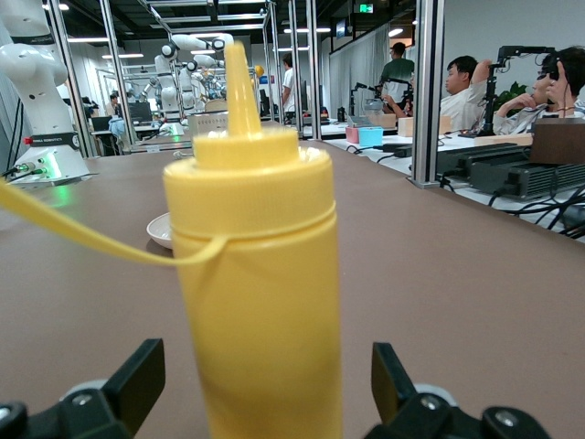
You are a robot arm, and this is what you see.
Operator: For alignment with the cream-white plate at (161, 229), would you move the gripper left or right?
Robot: left
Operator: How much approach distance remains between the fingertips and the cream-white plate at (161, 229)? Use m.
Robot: 0.39
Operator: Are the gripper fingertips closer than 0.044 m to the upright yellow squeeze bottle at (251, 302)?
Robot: No.
